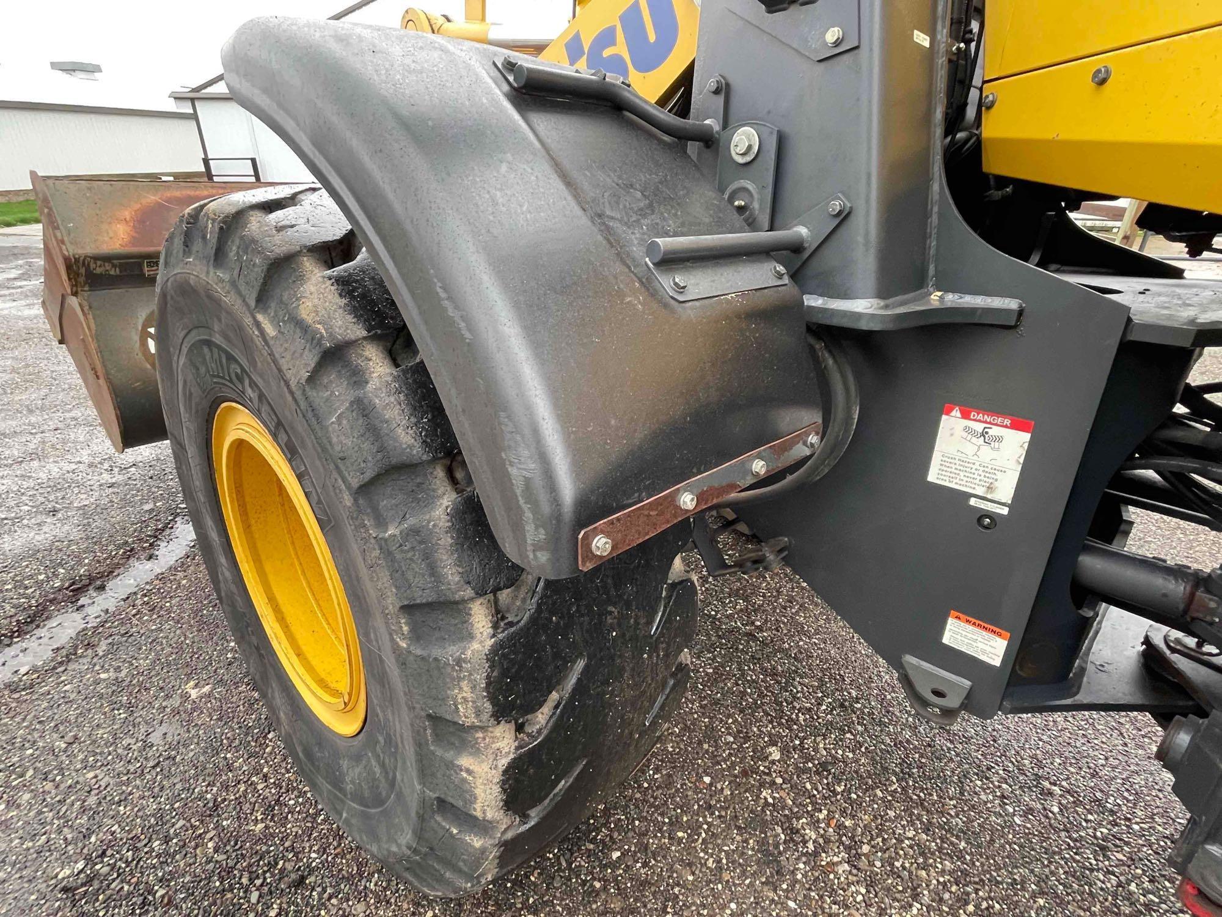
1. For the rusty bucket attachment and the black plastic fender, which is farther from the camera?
The rusty bucket attachment
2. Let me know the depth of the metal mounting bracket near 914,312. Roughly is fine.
About 1.4 m
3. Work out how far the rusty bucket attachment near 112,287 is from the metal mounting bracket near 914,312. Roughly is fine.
About 3.0 m
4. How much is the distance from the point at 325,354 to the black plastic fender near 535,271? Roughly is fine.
About 0.4 m
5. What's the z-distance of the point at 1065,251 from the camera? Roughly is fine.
About 2.1 m
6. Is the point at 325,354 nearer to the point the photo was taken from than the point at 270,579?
Yes
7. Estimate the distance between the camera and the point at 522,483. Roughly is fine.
About 1.1 m
